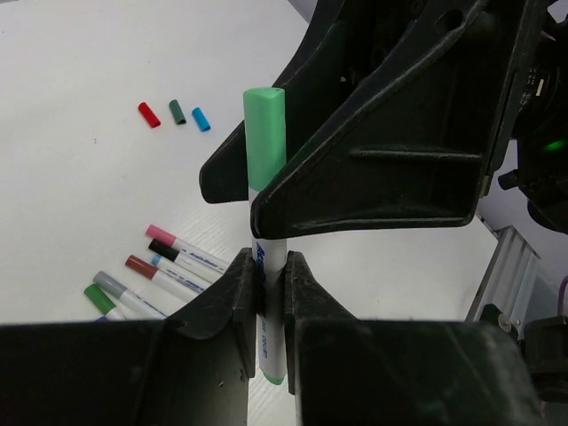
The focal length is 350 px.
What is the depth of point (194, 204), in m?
0.399
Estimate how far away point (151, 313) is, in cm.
33.1
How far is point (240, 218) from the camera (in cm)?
42.0
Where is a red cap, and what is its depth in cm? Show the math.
Position in the image: (135, 262)
Edge pixels: (128, 259), (154, 274)
Apparent size = √((154 − 128)² + (274 − 259)²) = 30 px
Physical size ≈ 2.9 cm
Depth = focal length × physical size / apparent size = 350 × 2.9 / 30 = 33.8 cm
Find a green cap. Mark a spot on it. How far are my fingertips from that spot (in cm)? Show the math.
Where the fingertips would meet: pixel (272, 255), depth ≈ 14.9 cm
Green cap: pixel (264, 106), depth ≈ 10.0 cm
Ahead = object depth − fingertip depth = 10.0 − 14.9 = -4.9 cm
Right of the fingertips ≈ 0.0 cm
Down from the fingertips ≈ -4.9 cm
Distance = √(ahead² + right² + down²) = √((-4.9)² + 0.0² + (-4.9)²) = 6.9 cm
